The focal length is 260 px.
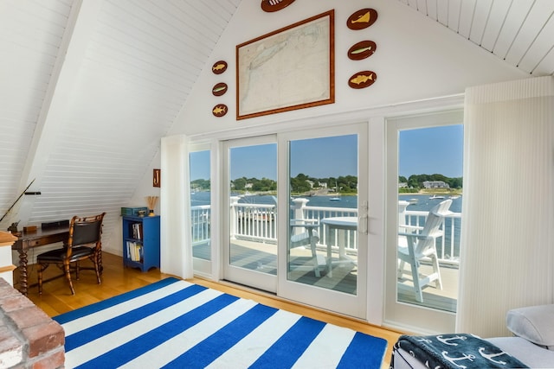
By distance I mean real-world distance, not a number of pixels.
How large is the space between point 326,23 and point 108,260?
15.0ft

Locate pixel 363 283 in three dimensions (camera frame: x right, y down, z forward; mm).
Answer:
(787, 901, 2391)

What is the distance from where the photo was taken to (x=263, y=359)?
186 cm

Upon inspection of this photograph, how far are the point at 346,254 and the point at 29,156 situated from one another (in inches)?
137

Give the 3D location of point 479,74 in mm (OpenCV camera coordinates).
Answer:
(1416, -767, 1844)

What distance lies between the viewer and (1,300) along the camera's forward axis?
0.92 metres

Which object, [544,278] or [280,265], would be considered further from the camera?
[280,265]

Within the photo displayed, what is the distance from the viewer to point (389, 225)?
7.53 ft

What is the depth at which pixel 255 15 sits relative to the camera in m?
2.90

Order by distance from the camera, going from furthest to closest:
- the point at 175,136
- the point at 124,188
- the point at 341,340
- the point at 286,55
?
1. the point at 124,188
2. the point at 175,136
3. the point at 286,55
4. the point at 341,340

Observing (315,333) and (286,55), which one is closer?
(315,333)

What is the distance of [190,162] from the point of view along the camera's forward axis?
3.63 m

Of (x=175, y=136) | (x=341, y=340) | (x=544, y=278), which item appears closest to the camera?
(x=544, y=278)

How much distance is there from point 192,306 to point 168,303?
0.27m

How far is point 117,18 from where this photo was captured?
7.86ft

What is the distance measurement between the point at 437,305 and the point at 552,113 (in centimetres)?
157

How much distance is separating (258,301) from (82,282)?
234cm

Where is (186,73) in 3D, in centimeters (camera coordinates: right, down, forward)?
(-111, -137, 325)

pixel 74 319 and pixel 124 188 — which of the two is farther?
pixel 124 188

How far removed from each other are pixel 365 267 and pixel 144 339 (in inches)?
75.9

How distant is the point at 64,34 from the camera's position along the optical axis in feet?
7.23

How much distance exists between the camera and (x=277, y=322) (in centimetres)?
236

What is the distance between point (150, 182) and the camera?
407 centimetres
